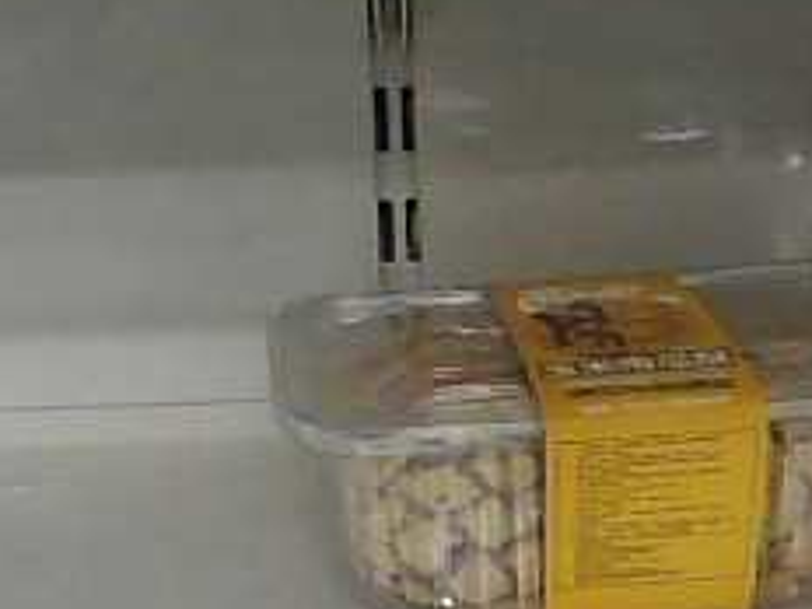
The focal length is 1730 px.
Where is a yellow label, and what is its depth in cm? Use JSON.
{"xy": [652, 407], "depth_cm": 55.5}
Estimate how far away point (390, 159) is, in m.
0.739
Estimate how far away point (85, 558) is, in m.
0.664
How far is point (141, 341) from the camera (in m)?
0.771
